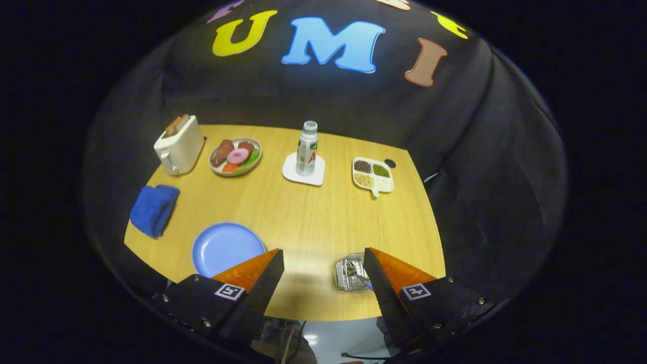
### Quick one: depth of the spot at (251,173)? Tell me briefly.
The spot at (251,173) lies at roughly 51.6 centimeters from the camera.

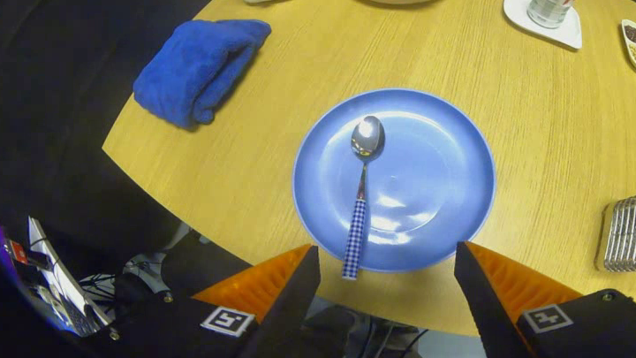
### Quick one: depth of the spot at (548,118)? Tell me briefly.
The spot at (548,118) lies at roughly 25.6 centimeters from the camera.

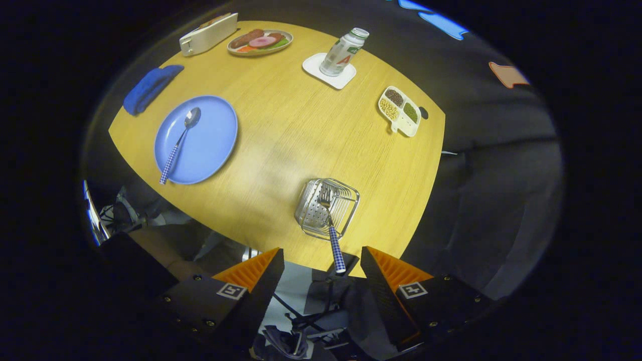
### Quick one: depth of the spot at (287,223)? Tell me briefly.
The spot at (287,223) lies at roughly 32.5 centimeters from the camera.

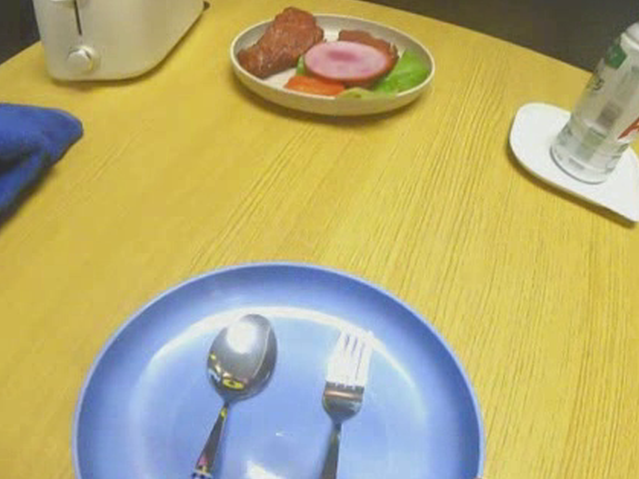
### Quick one: depth of the spot at (351,231)? Tell me briefly.
The spot at (351,231) lies at roughly 34.7 centimeters from the camera.

